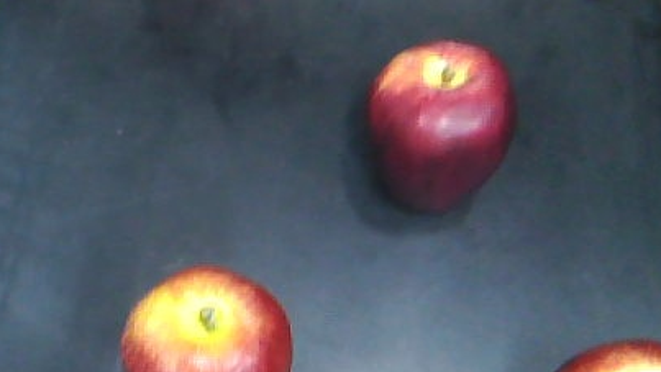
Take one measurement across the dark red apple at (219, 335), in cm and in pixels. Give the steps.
Actual size ≈ 7.4 cm
Edge pixels: (123, 361), (287, 318)
Size in pixels = √((287 − 123)² + (361 − 318)²) = 170 px
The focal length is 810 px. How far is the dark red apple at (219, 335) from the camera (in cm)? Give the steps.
Distance = focal length × actual size / size in pixels = 810 × 7.4 / 170 = 35.3 cm
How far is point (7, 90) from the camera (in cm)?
50.3
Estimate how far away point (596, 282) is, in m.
0.431
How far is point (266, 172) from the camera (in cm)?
46.9
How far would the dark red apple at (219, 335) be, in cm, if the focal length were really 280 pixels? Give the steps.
Distance = focal length × actual size / size in pixels = 280 × 7.4 / 170 = 12.2 cm
